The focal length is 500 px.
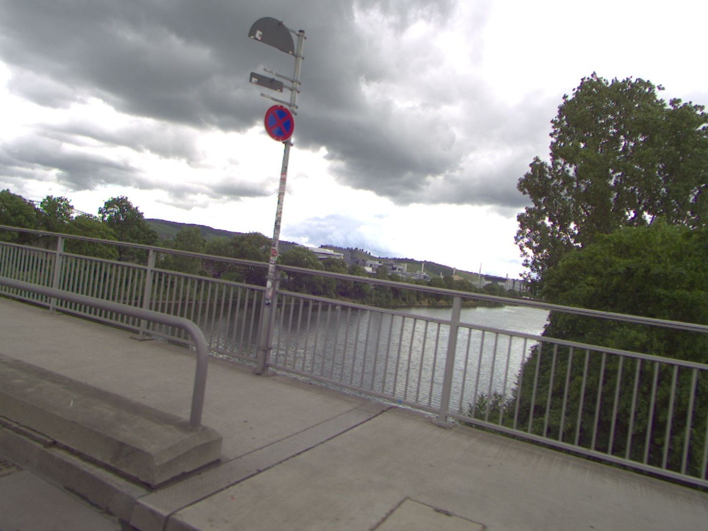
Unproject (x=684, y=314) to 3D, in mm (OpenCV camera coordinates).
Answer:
(7783, 1106, 12155)

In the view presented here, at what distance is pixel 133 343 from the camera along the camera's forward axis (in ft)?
22.6

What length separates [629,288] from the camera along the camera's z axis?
41.7ft

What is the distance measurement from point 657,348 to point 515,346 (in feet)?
29.1

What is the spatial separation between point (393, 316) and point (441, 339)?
0.56m

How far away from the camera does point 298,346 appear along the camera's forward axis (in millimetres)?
5864

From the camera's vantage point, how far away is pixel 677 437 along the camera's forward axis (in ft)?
41.4

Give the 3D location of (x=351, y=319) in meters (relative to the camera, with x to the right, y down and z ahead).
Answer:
(-0.03, 0.58, 5.57)

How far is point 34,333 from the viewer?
265 inches

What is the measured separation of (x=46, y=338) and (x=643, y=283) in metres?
15.2

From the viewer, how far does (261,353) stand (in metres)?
6.10

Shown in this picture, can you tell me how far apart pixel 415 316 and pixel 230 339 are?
251 cm

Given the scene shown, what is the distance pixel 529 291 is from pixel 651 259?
2782cm

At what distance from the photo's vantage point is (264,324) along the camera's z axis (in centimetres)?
607

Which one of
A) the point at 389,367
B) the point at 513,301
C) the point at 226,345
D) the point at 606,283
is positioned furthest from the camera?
the point at 606,283

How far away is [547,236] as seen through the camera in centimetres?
3536

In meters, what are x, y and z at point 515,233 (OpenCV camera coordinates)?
(12.66, -2.40, 39.97)

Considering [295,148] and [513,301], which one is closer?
[513,301]

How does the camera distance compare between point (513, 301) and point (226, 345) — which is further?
point (226, 345)

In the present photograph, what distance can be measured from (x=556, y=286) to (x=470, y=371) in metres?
11.1

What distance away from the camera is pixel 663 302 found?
1361 centimetres

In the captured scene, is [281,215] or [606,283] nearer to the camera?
[281,215]

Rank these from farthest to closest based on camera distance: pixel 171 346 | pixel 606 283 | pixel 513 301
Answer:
pixel 606 283, pixel 171 346, pixel 513 301
